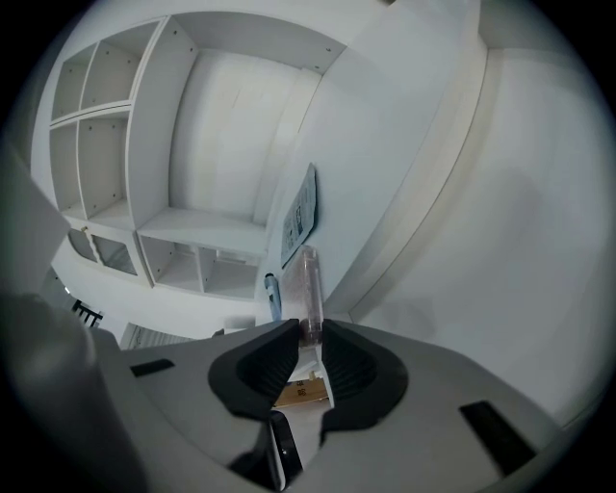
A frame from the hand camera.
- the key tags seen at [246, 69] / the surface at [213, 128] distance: no key tags in this image
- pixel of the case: [306, 280]
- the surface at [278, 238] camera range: 34.2 centimetres
